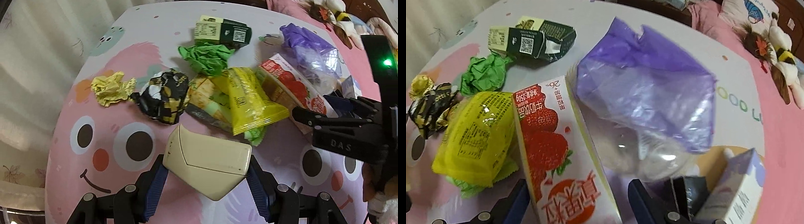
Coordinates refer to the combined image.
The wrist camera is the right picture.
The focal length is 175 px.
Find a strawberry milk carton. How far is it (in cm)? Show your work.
Position in the image: (567, 166)
Endpoints: (526, 181), (598, 158)
Apparent size = sqrt((598 - 526)**2 + (181 - 158)**2) = 76 px
Actual size ~ 4.8 cm
Depth = focal length * actual size / apparent size = 175 * 4.8 / 76 = 11.1 cm
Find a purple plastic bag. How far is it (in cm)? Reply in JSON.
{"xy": [647, 81], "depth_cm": 11.1}
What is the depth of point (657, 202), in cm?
8.4
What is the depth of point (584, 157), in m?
0.106
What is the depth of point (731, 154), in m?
0.138
